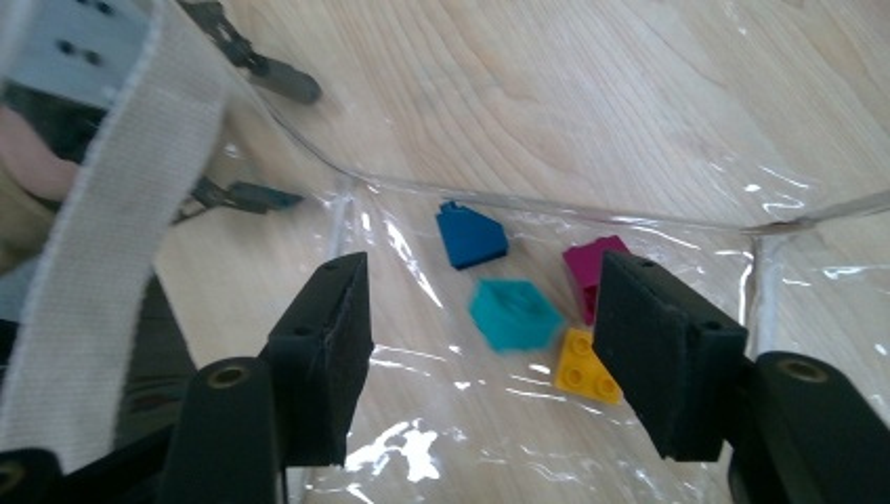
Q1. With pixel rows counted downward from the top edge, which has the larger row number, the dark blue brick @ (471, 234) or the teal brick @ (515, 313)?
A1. The teal brick.

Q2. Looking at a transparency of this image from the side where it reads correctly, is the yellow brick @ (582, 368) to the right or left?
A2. Right.

